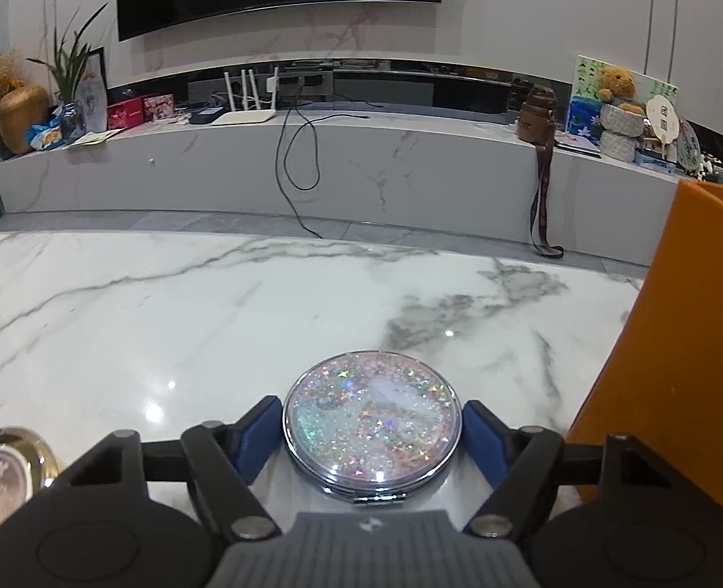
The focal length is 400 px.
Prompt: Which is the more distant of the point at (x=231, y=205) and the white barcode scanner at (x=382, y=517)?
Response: I can't find the white barcode scanner in this picture.

Prompt: The point at (x=134, y=128) from the point at (x=102, y=275), distance? No need to be exact.
Response: around 56 inches

Prompt: Find a glitter compact. Give the pixel, then the depth in inches.
Response: (x=372, y=427), 5 inches

Prompt: Let me know the depth of the point at (x=422, y=161). No need to be exact.
Response: around 42 inches

Prompt: Who's farther from the camera here, the orange box at (x=715, y=360) or the point at (x=471, y=109)?
Response: the point at (x=471, y=109)

